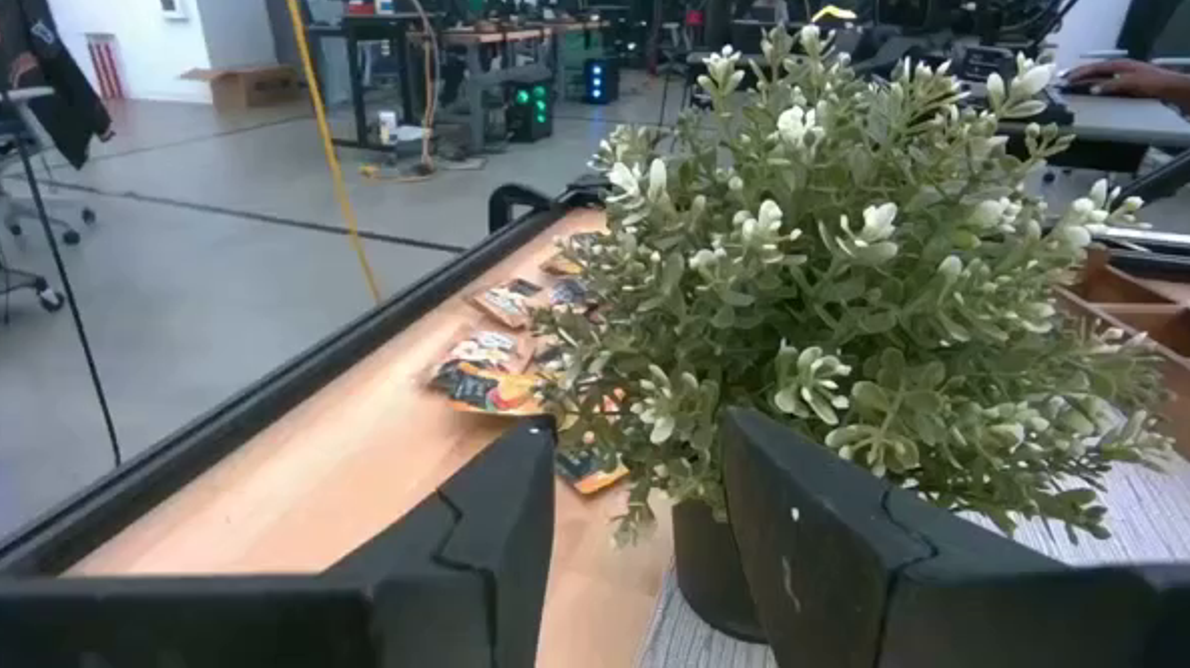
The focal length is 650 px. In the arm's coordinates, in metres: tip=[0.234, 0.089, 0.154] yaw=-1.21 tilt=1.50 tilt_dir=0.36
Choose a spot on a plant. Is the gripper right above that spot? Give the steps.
Plant: at (827, 265)
Spot straight below the gripper: below the image
Offset right in the image ≈ 0.054 m
Offset up in the image ≈ 0.065 m
Image right, in the arm's axes = (cos(yaw), sin(yaw)) = (cos(-1.21), sin(-1.21)) = (0.353, -0.936)
Image up, in the arm's axes = (-sin(yaw), cos(yaw)) = (0.936, 0.353)
Move = offset right × image right + offset up × image up = 0.054 × (0.353, -0.936) + 0.065 × (0.936, 0.353) = (0.080, -0.028) m
New position = tip + move = (0.234, 0.089) + (0.080, -0.028) = (0.314, 0.061) m
Distance to move = √(0.080² + (-0.028)²) = 0.085 m
Lined up (within 0.02 m)? 0.085 ≥ 0.02, so no
